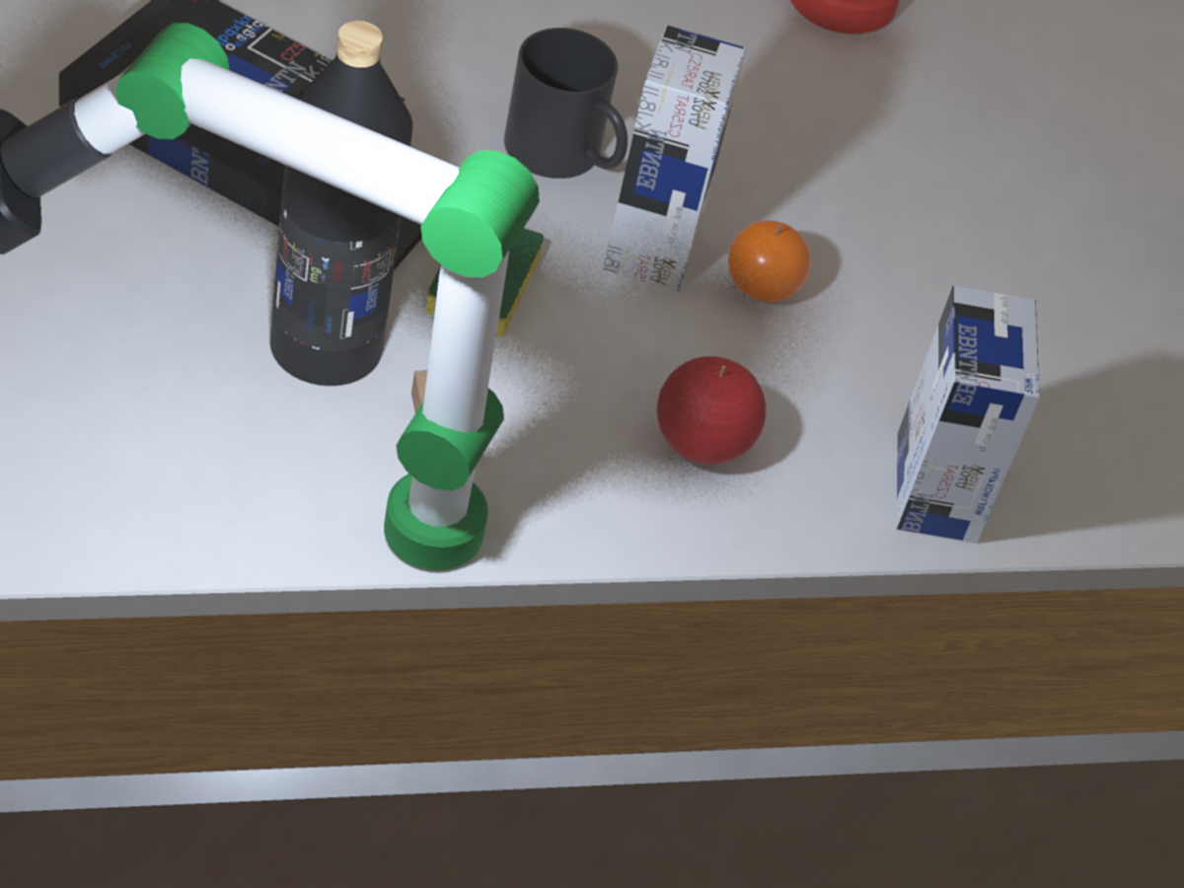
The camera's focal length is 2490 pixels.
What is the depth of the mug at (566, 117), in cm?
207.5
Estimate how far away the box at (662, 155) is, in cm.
194.6
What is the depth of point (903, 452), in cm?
193.0
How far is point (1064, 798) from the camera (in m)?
1.506
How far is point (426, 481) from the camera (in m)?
1.744
